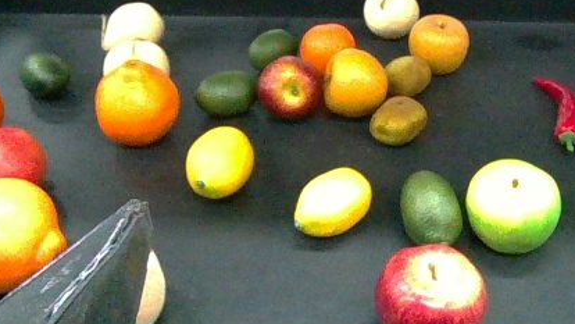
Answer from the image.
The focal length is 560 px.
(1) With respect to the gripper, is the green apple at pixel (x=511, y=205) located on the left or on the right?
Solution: right
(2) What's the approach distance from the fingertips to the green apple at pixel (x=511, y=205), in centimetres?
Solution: 31.4 cm
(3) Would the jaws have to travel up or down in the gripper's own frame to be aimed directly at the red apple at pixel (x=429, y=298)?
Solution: down
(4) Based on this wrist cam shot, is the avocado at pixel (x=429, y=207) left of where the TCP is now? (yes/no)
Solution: no
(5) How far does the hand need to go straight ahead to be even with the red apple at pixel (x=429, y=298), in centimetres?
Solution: 20.1 cm
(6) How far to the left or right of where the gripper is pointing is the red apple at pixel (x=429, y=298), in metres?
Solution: right: 0.067 m
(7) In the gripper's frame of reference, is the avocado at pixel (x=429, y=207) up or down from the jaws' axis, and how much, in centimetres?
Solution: down: 28.3 cm
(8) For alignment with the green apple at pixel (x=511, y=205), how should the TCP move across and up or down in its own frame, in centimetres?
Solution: right: 16.1 cm, then down: 26.8 cm
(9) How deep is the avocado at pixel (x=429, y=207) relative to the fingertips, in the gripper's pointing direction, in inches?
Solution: 12.9 in
